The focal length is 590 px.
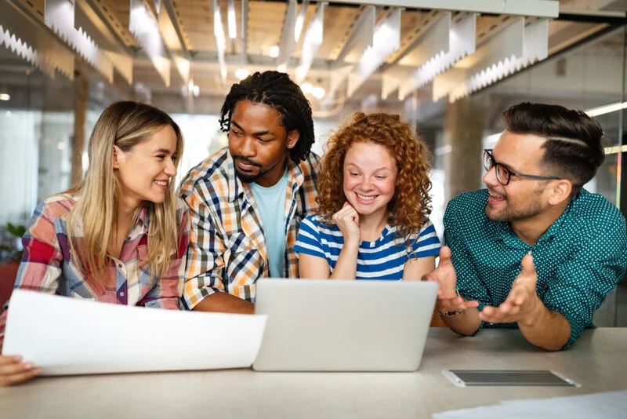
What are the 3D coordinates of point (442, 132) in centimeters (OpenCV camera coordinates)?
(133, -80, 605)

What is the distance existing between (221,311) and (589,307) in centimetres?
118

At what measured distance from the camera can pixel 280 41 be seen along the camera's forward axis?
520 cm

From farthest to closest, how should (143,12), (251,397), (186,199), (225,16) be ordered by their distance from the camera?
(225,16) > (143,12) > (186,199) > (251,397)

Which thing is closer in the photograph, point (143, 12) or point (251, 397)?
point (251, 397)

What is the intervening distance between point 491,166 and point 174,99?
4413mm

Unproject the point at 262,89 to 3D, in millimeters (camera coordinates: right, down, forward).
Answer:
(-202, -478, 2348)

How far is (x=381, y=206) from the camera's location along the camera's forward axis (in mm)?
2082

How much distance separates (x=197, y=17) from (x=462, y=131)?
290 centimetres

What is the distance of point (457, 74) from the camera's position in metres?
5.70

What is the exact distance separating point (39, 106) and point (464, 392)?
5105 mm

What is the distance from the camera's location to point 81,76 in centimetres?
588

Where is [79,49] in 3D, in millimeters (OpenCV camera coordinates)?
(-1631, -1118, 4094)

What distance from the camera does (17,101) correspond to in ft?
16.2

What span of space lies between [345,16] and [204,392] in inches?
148

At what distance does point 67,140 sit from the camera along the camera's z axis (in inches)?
230

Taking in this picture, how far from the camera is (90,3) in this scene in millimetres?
3916

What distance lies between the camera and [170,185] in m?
2.01

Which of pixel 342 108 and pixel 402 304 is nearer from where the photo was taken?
pixel 402 304

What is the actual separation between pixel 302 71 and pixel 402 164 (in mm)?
3634

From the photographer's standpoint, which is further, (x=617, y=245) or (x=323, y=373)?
(x=617, y=245)

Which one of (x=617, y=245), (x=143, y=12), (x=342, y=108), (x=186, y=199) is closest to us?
(x=617, y=245)

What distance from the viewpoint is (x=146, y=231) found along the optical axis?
6.44 ft
